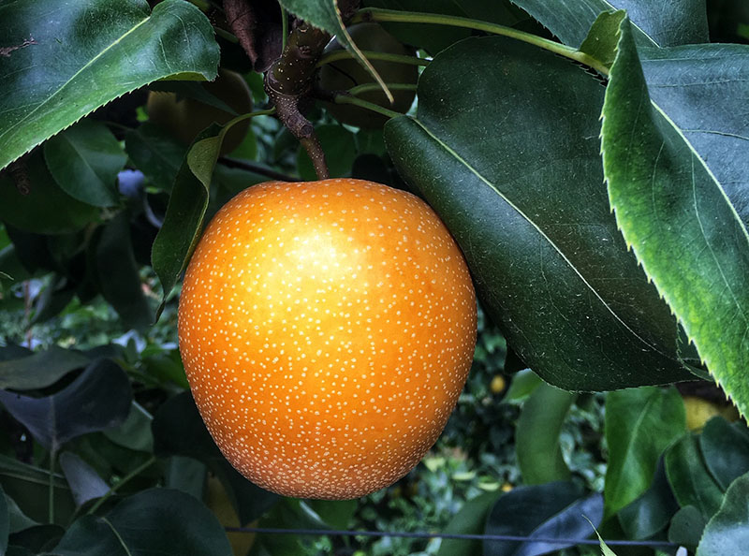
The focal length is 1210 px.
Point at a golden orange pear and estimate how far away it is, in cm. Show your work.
Pixel: (327, 333)
Endpoints: (318, 496), (335, 179)
Span in pixels = √((335 − 318)² + (496 − 179)²) = 317 px
True span ≈ 8.2 cm
Distance from the camera = focal length × true span / span in pixels = 1210 × 8.2 / 317 = 31.3 cm
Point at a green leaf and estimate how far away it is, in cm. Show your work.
Pixel: (535, 212)
Endpoints: (452, 48), (624, 385)
Span in pixels = √((624 − 452)² + (385 − 48)²) = 378 px
True span ≈ 10.0 cm
Distance from the camera = focal length × true span / span in pixels = 1210 × 10.0 / 378 = 32.0 cm
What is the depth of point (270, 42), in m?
0.368
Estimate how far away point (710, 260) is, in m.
0.280
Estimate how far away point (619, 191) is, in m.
0.276
